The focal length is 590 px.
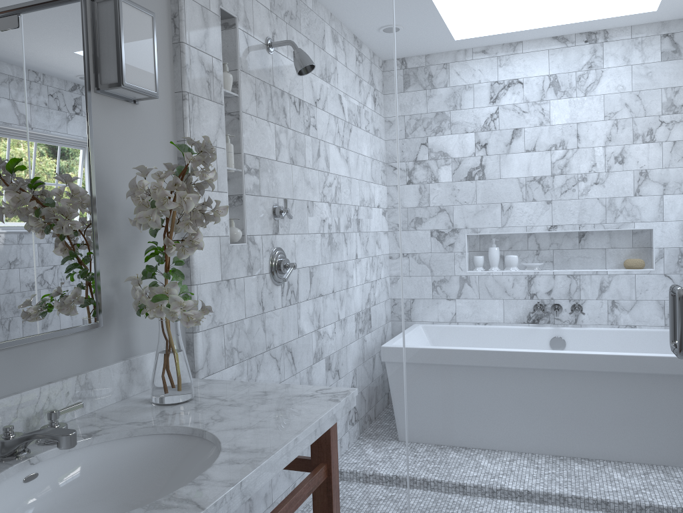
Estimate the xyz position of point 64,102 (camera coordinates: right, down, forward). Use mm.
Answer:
(-706, -392, 1507)

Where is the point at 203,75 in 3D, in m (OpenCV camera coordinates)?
(-1.30, -1.71, 5.58)

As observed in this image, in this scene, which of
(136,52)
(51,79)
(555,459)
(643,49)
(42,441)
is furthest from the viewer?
(643,49)

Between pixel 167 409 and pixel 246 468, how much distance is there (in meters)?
0.51

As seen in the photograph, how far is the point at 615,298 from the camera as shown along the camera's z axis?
206 inches

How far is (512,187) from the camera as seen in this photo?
5.91 metres

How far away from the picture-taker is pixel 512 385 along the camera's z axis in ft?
15.0

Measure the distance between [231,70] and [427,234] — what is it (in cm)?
253

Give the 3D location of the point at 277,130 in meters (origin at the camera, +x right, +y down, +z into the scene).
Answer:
(-0.61, -1.19, 5.60)

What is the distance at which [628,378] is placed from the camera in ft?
14.2

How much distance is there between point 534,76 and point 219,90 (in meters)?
3.26

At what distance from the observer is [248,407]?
1.58m

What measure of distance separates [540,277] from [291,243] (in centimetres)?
233

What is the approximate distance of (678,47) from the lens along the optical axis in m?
5.81

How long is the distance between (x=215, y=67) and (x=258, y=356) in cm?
281

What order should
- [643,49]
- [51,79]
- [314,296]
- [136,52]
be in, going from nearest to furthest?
1. [51,79]
2. [136,52]
3. [314,296]
4. [643,49]

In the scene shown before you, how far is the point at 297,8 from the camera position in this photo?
20.2 ft

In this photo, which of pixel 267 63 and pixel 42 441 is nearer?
pixel 42 441

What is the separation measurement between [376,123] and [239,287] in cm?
271

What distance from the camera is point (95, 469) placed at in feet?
4.52

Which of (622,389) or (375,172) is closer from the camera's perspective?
(622,389)

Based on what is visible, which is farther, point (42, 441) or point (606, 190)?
point (606, 190)

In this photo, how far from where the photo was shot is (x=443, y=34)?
253 inches
